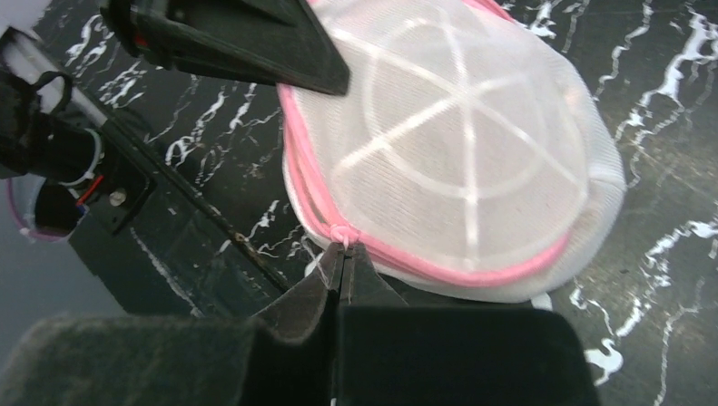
| farther object (the surface at <597, 359> | the surface at <449, 72>) | The surface at <597, 359>. |
| camera proximity the surface at <309, 159> vs the surface at <57, 120> | The surface at <309, 159>. |
| distance from the surface at <309, 159> to the surface at <449, 72> | 0.072 m. |
| camera range to the surface at <422, 251> | 0.159 m. |
| the surface at <576, 156> camera range | 0.184 m. |
